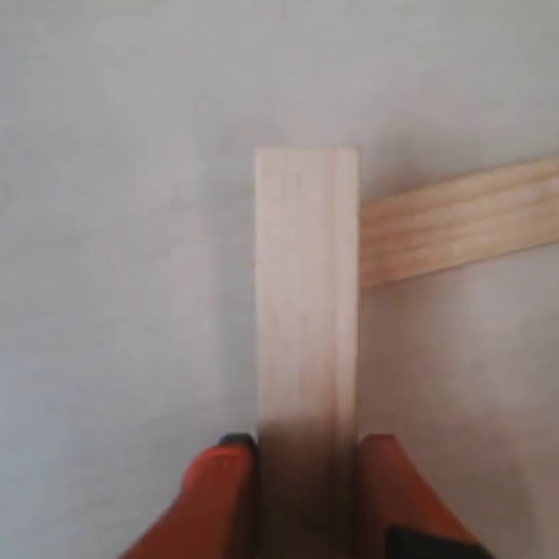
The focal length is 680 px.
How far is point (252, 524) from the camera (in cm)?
8.6
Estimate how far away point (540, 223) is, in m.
0.138
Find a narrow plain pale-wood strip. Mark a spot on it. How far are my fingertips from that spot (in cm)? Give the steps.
Where the fingertips would meet: pixel (311, 485), depth ≈ 12.0 cm
Narrow plain pale-wood strip: pixel (306, 188), depth ≈ 10.6 cm
Ahead = object depth − fingertip depth = 10.6 − 12.0 = -1.4 cm
Right of the fingertips ≈ -0.1 cm
Down from the fingertips ≈ -5.0 cm
Total distance = √(ahead² + right² + down²) = √((-1.4)² + (-0.1)² + (-5.0)²) = 5.2 cm
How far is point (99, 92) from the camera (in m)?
0.141
